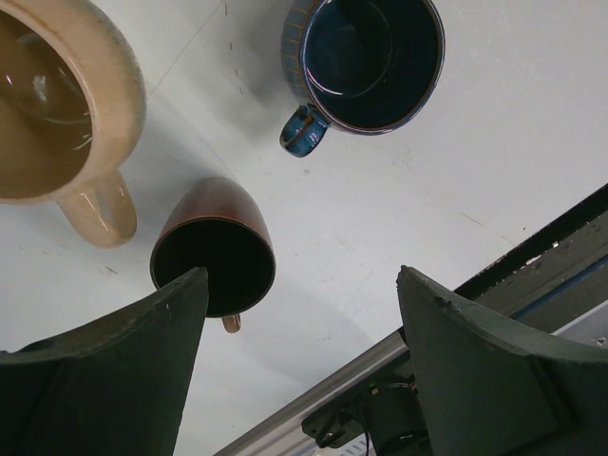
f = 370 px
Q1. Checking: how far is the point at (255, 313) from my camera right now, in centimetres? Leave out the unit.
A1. 33.5

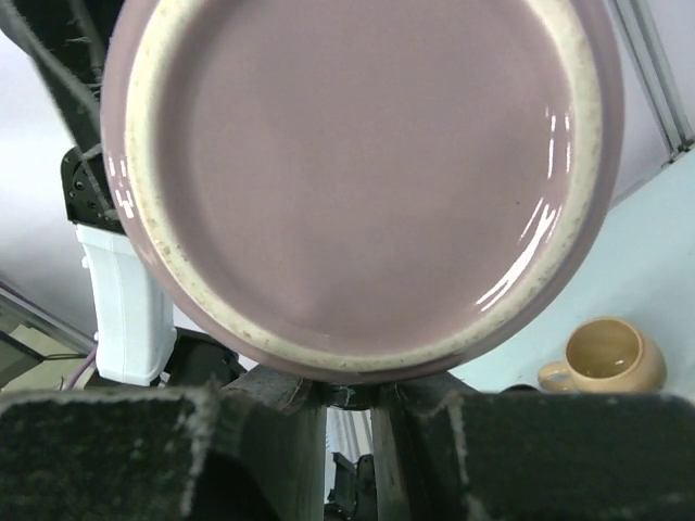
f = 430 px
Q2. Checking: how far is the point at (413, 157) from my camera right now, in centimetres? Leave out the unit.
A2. 7.9

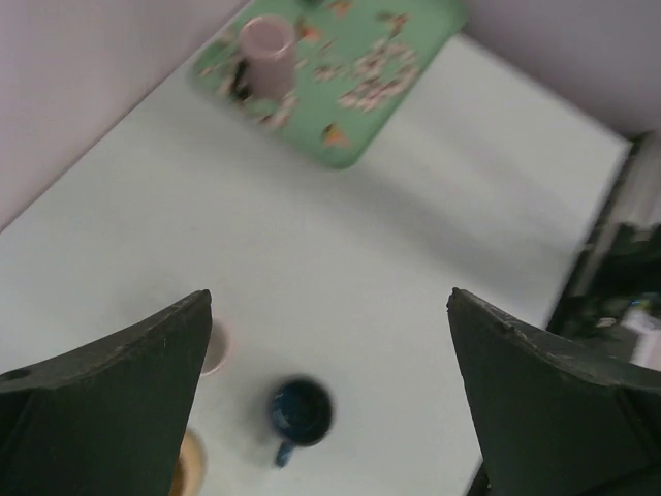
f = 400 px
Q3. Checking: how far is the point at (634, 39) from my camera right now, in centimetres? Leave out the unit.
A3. 64.4

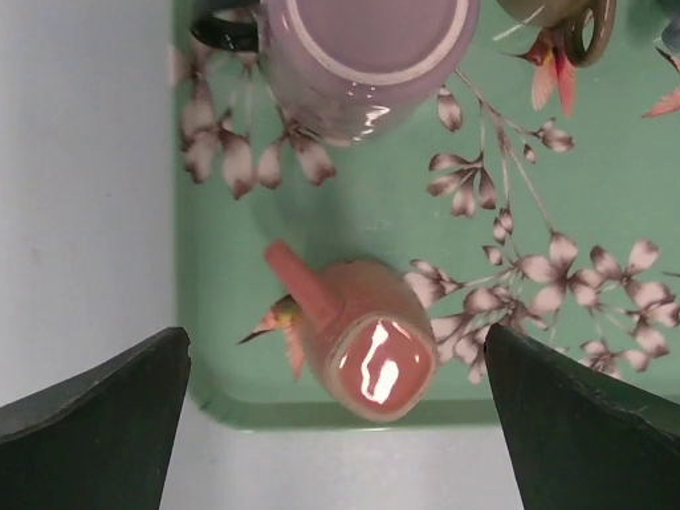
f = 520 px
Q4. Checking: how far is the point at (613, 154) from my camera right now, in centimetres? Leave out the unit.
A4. 30.2

